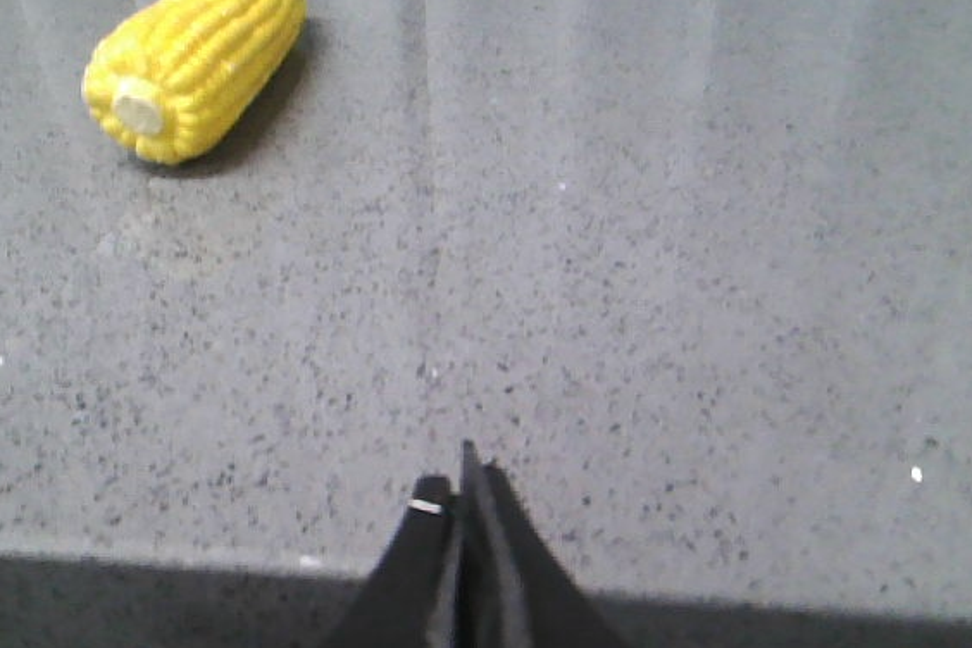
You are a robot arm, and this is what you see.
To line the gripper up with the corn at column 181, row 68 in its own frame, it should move 9.6 cm to the left and 4.5 cm up.
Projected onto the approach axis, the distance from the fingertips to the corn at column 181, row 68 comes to 20.3 cm.
